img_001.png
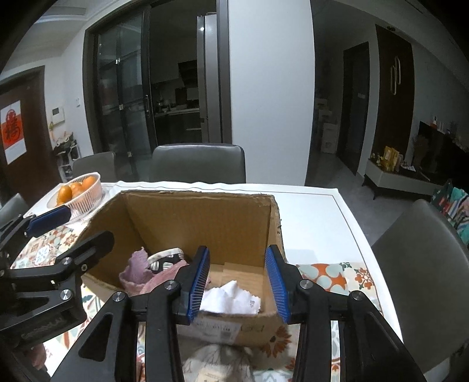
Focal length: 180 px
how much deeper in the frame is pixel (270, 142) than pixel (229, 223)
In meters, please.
1.026 metres
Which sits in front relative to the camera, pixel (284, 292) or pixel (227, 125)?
pixel (284, 292)
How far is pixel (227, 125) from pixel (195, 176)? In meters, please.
0.810 metres
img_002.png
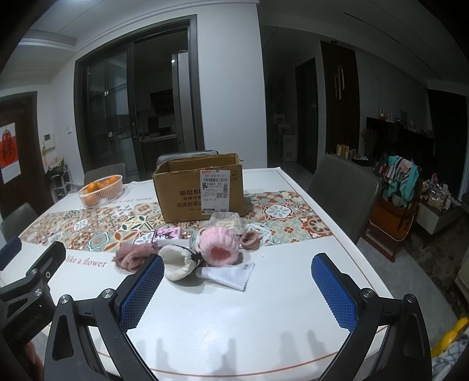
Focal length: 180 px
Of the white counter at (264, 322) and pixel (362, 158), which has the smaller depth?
the white counter at (264, 322)
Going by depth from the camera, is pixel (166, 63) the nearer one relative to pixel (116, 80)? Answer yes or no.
no
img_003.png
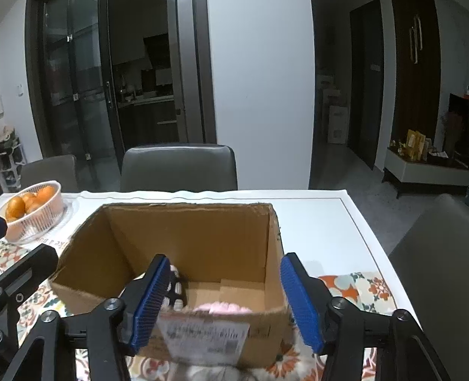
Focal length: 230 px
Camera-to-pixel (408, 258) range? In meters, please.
0.368 metres
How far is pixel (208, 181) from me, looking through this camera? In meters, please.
0.639 metres
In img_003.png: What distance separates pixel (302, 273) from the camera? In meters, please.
0.095 metres
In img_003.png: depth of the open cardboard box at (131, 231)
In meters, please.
0.301 metres
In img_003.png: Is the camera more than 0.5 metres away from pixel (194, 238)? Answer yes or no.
no
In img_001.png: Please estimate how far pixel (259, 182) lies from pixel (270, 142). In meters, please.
0.344 metres
